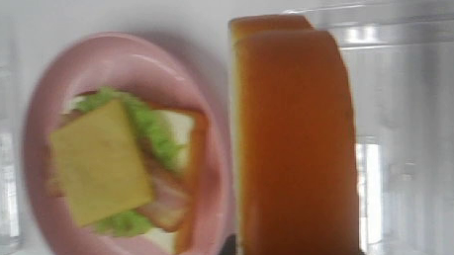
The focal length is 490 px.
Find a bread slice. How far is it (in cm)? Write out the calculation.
Pixel: (293, 120)
Endpoints: (238, 206), (357, 202)
Apparent size = √((357 - 238)² + (206 - 202)²) = 119 px
Real size ≈ 1.9 cm
Depth = focal length × real size / apparent size = 490 × 1.9 / 119 = 7.8 cm
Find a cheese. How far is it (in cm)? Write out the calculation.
Pixel: (104, 179)
Endpoints: (82, 117), (116, 212)
Apparent size = √((116 - 82)² + (212 - 117)²) = 101 px
Real size ≈ 7.7 cm
Depth = focal length × real size / apparent size = 490 × 7.7 / 101 = 37.4 cm
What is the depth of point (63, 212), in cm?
42.5
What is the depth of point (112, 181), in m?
0.368
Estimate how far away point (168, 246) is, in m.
0.365
